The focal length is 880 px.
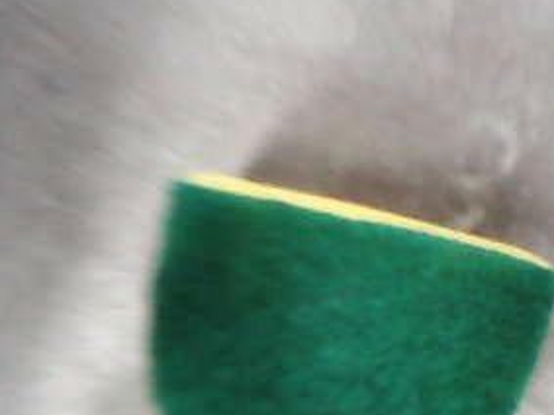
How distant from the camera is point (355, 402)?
0.140 meters

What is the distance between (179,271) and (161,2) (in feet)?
0.222

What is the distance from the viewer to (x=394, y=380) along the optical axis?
140 millimetres

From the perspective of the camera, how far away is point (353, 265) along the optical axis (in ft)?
0.463

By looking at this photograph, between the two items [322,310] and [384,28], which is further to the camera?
[384,28]

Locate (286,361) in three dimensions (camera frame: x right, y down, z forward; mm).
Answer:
(2, 25, 142)

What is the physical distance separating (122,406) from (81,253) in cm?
3.3

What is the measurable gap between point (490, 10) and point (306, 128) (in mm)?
43

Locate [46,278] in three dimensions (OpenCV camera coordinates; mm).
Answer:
(-49, 15, 187)

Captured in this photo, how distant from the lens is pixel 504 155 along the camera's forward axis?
6.92 inches

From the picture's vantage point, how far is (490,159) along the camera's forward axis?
17.6 cm

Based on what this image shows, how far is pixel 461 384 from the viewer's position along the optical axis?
0.141 meters

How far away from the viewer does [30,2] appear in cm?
19.3

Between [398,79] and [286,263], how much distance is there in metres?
0.056

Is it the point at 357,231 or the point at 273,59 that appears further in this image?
the point at 273,59

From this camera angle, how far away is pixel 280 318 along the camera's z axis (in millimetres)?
142

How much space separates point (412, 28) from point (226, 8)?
38 millimetres

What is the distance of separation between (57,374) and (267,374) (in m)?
0.062

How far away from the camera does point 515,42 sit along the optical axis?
0.584 ft

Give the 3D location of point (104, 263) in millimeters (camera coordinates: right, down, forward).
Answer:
(-36, 12, 185)

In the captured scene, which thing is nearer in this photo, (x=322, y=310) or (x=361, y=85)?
(x=322, y=310)
